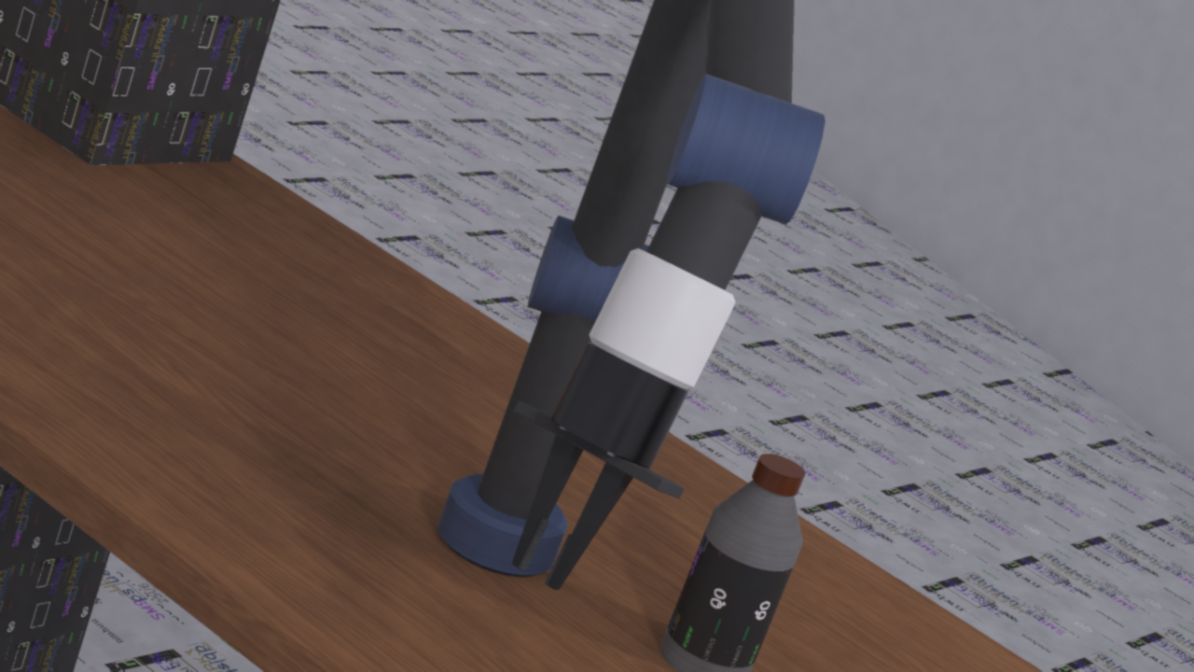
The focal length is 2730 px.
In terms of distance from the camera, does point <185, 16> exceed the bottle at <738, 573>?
yes
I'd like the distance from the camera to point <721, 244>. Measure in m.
Close to 1.38m.
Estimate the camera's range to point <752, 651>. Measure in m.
1.68m or so.
